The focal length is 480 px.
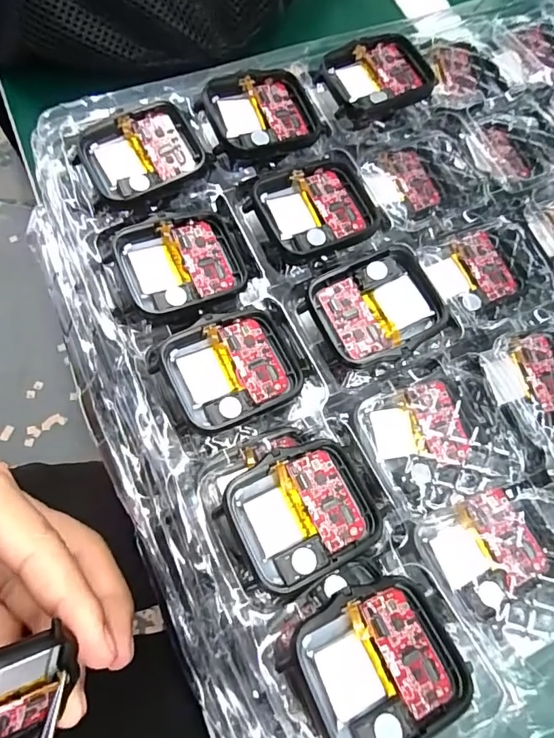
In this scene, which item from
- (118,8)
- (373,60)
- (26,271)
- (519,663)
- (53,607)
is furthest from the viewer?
(26,271)

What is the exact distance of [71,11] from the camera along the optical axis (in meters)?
0.277

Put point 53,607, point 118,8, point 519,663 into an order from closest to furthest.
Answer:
point 519,663 → point 53,607 → point 118,8

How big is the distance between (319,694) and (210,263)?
14.1 centimetres

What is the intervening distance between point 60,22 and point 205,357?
9.82 inches

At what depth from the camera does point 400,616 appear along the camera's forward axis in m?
0.140

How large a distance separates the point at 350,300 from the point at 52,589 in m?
0.147

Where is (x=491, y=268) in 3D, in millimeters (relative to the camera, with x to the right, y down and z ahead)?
(90, -42, 202)

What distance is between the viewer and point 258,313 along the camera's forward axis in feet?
0.572

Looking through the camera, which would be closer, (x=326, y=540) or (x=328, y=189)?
(x=326, y=540)

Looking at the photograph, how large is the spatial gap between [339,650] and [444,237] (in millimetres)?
158

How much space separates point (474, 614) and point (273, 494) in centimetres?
7.3

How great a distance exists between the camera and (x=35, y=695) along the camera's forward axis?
16.4cm

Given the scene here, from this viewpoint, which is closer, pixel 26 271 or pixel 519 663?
pixel 519 663

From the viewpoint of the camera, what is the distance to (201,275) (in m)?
0.179

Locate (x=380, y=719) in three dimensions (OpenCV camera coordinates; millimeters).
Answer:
(26, 90, 123)

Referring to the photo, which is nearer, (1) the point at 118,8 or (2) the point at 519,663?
(2) the point at 519,663

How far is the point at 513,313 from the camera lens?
189mm

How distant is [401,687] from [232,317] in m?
0.122

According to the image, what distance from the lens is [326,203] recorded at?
0.624 feet

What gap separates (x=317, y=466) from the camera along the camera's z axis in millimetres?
158

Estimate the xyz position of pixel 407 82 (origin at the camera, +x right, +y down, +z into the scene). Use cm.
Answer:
(5.7, -12.6, 21.2)

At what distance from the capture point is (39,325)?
0.984 m
